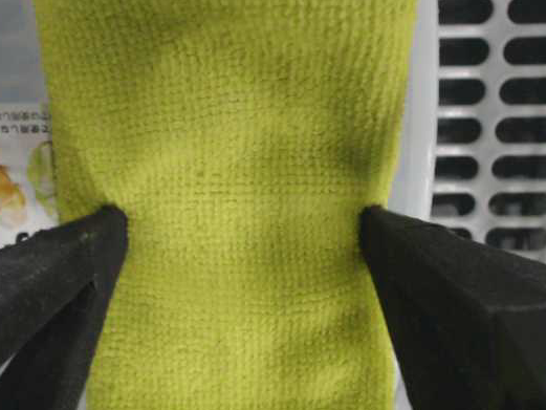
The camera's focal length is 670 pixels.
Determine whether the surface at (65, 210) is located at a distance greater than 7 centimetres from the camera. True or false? true
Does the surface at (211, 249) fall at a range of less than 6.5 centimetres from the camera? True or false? false
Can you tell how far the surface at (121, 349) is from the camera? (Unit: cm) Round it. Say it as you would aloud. sixteen centimetres
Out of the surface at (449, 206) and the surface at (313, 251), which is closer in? the surface at (313, 251)
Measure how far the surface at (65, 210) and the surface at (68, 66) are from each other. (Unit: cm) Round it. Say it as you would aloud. three centimetres
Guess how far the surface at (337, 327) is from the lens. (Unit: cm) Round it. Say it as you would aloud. sixteen centimetres
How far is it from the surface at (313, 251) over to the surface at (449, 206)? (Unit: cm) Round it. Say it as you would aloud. nine centimetres
